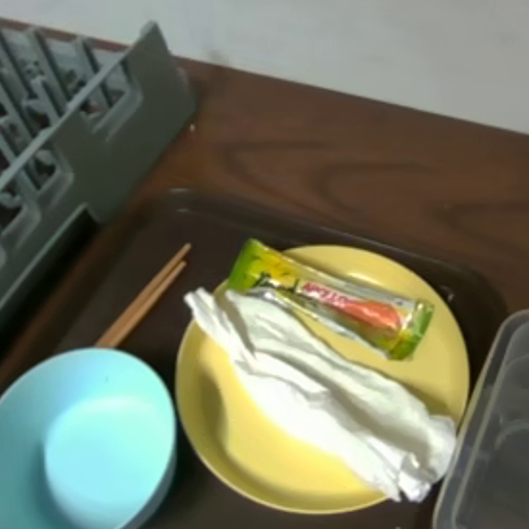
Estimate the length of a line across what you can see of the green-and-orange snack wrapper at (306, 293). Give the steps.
Actual size ≈ 13.6 cm
Edges: (234, 268), (423, 334)
Apparent size = √((423 - 234)² + (334 - 268)²) = 200 px
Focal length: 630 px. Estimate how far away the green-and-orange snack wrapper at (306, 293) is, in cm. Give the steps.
Depth = focal length × actual size / apparent size = 630 × 13.6 / 200 = 42.8 cm
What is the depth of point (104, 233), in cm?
50.6
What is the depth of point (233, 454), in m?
0.39
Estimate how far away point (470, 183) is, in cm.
49.8
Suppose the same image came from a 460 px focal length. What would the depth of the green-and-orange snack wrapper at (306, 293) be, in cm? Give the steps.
Depth = focal length × actual size / apparent size = 460 × 13.6 / 200 = 31.3 cm
